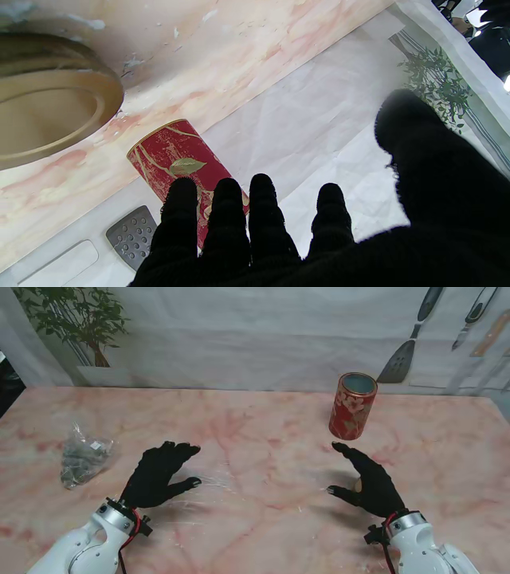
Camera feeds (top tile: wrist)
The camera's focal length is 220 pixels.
**How far does the tin at (175, 159) lie from the point of view of this shot (centimeters)?**
29.0 cm

**How far does the tan round disc at (52, 116) lie from the point of view of this shot (centimeters)?**
11.4 cm

**How far does the spot at (407, 87) lie from the point of view of this shot (centimeters)?**
72.6 cm

